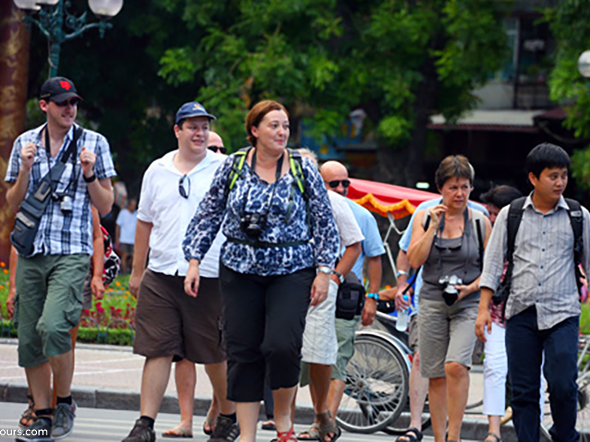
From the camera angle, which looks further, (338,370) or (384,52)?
(384,52)

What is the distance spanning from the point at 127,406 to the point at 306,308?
757 centimetres

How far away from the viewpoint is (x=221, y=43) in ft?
165

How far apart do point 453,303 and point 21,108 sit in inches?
1279

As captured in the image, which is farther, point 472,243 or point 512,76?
point 512,76

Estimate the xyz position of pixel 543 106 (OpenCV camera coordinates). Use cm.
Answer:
(694, -320, 6859)

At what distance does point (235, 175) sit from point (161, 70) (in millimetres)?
37350

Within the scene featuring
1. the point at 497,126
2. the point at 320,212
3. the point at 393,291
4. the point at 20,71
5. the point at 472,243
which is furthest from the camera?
the point at 497,126

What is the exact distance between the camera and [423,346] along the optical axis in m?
15.4

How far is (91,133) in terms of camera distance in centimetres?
1440

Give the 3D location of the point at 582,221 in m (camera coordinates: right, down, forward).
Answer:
(1.62, 0.00, 13.82)

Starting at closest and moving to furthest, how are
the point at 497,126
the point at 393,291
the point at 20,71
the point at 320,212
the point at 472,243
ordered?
1. the point at 320,212
2. the point at 472,243
3. the point at 393,291
4. the point at 20,71
5. the point at 497,126

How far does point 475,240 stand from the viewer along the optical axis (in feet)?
51.2

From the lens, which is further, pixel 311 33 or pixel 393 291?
pixel 311 33

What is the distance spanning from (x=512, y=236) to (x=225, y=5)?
123 feet

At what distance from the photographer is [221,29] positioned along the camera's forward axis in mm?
51994

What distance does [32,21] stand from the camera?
33.7 m

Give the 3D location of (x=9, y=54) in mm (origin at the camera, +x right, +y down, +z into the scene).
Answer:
(-5435, -3182, 46727)

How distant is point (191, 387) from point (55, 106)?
7.72ft

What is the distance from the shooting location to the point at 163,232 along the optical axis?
1489 cm

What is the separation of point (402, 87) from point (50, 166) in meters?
35.4

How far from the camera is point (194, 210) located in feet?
49.0

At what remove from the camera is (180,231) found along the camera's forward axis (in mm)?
14794
